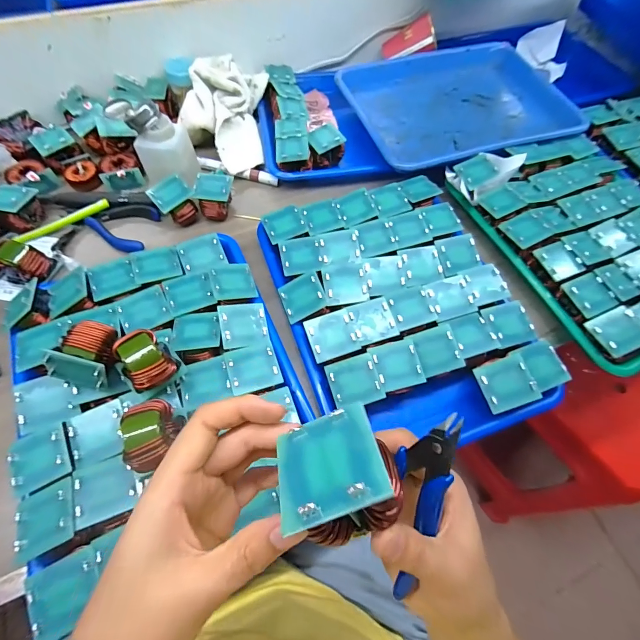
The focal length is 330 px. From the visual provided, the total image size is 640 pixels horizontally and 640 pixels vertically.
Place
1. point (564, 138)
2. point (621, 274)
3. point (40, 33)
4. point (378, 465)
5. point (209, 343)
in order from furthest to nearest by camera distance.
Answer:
point (564, 138)
point (40, 33)
point (621, 274)
point (209, 343)
point (378, 465)

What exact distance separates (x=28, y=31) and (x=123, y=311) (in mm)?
411

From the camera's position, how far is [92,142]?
48.3 cm

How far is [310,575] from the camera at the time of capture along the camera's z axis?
35.7 centimetres

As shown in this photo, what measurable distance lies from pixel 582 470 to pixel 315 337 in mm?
626

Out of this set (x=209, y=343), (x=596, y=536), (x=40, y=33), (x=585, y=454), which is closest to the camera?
(x=209, y=343)

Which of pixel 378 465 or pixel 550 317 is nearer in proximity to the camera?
pixel 378 465

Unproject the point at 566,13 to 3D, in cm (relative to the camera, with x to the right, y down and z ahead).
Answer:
(52.8, -65.7, 72.0)

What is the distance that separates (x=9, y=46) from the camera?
43.4cm

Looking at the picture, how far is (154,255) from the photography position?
0.371 m

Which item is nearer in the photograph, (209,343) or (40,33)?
(209,343)

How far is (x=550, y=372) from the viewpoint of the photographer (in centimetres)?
32.9

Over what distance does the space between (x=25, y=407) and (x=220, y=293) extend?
0.196 m

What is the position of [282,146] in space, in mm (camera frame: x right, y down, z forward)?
(-54, -245, 472)

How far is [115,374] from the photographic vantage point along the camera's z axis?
1.006ft

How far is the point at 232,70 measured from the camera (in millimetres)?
504

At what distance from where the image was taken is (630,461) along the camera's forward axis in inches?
23.04

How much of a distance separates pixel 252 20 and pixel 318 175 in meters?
0.277

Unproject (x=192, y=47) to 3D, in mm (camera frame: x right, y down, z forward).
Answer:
(-198, -423, 522)

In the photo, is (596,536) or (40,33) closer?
(40,33)

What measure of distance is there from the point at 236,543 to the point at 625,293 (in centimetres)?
46.7

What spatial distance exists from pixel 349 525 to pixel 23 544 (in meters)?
0.269

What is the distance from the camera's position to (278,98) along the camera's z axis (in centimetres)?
51.2
